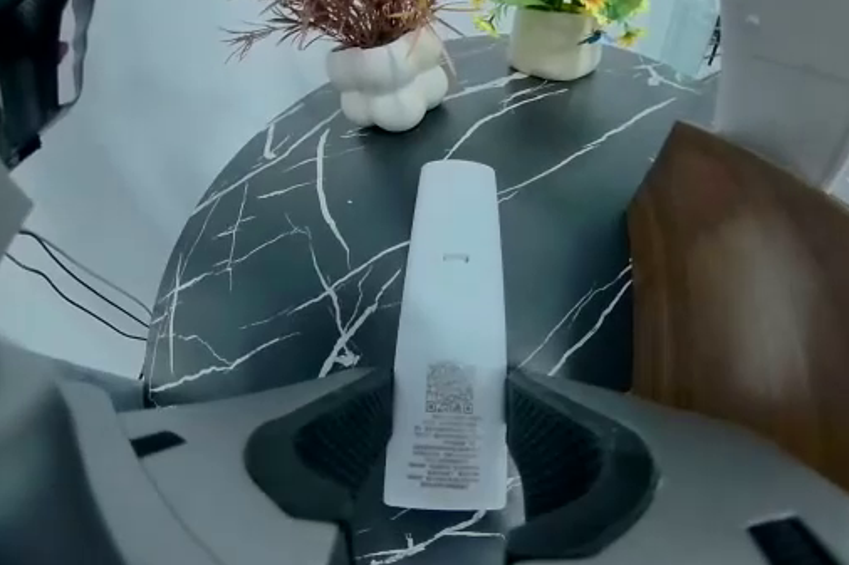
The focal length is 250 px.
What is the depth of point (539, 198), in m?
0.172
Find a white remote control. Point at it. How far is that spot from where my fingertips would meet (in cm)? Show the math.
Where the fingertips would meet: at (435, 368), depth ≈ 10.7 cm
White remote control: at (455, 309), depth ≈ 10.5 cm
Ahead = object depth − fingertip depth = 10.5 − 10.7 = -0.2 cm
Right of the fingertips ≈ 0.9 cm
Down from the fingertips ≈ -2.8 cm
Straight-line distance = √(ahead² + right² + down²) = √((-0.2)² + 0.9² + (-2.8)²) = 2.9 cm
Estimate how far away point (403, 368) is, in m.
0.096
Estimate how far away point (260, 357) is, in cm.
13.5
